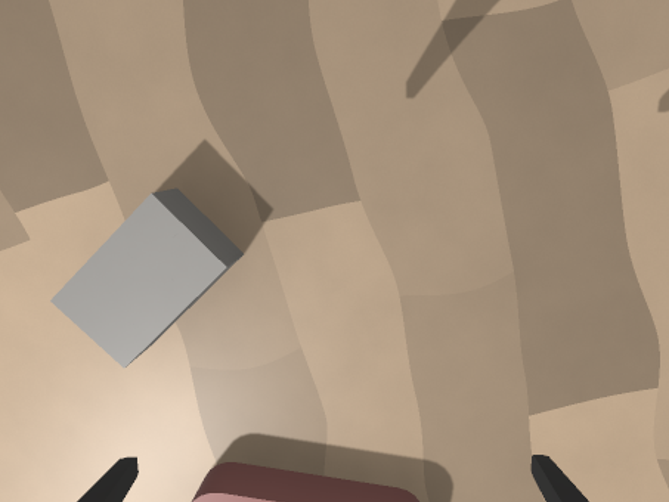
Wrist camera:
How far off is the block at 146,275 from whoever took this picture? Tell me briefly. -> It's 237 mm away.
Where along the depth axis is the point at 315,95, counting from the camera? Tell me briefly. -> The depth is 245 mm.
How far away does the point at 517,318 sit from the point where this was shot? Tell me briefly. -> The depth is 255 mm.
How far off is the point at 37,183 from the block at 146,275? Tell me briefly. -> Around 78 mm, point to point.
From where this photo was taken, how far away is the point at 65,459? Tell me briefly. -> The camera is 292 mm from the point at 65,459.
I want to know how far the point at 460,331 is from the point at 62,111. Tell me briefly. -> roughly 213 mm
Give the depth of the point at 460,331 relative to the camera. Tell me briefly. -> It's about 259 mm away.
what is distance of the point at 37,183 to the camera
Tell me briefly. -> The point at 37,183 sits about 265 mm away.
